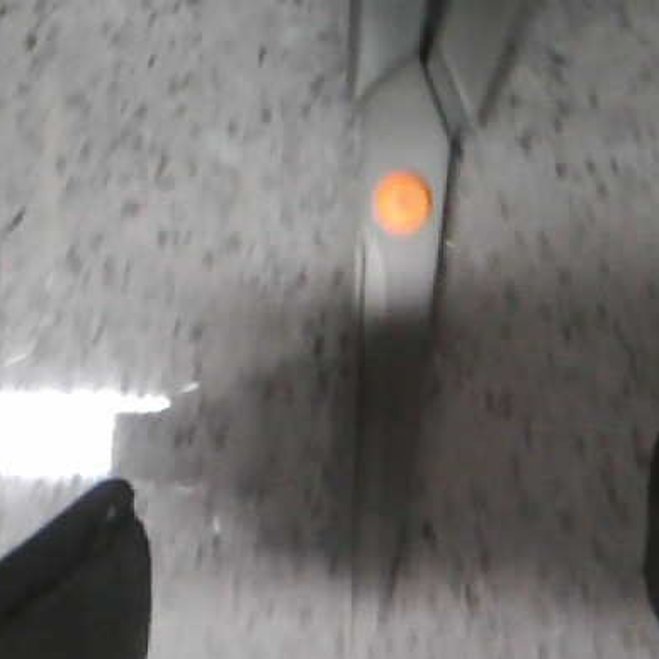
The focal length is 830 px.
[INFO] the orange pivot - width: 1.0 centimetres
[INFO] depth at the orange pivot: 14.6 centimetres
